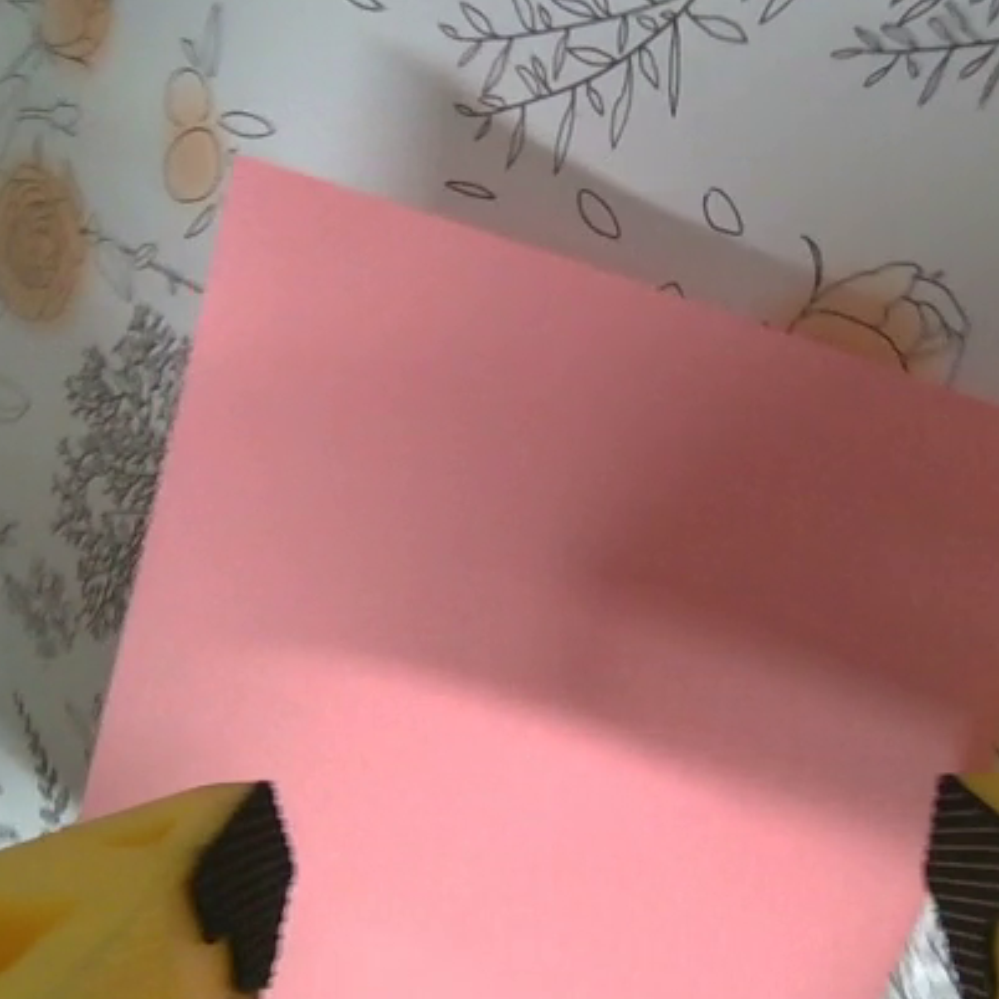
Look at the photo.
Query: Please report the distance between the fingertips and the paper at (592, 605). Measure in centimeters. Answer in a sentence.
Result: I'd put it at 2.3 cm.
